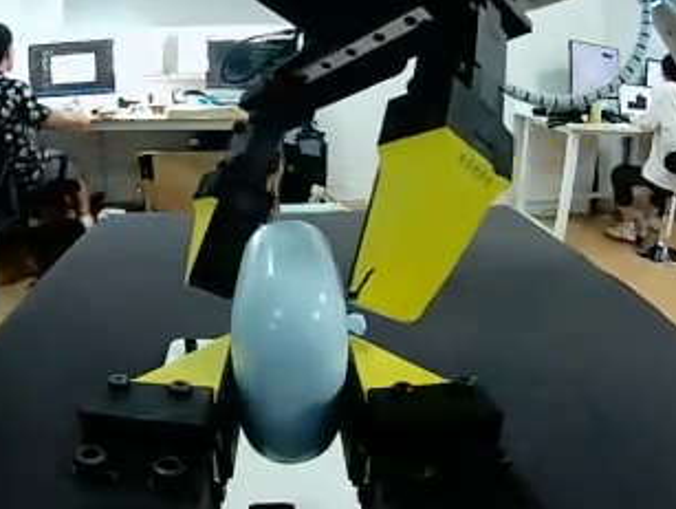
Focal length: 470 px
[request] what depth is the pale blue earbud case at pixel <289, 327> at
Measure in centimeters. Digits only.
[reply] 9.1
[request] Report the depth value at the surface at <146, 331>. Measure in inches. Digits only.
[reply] 15.5
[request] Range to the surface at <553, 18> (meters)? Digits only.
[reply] 2.507
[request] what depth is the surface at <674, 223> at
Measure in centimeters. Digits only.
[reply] 257.3
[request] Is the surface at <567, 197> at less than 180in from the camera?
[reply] Yes.
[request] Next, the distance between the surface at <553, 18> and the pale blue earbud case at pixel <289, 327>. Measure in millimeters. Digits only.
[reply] 3182
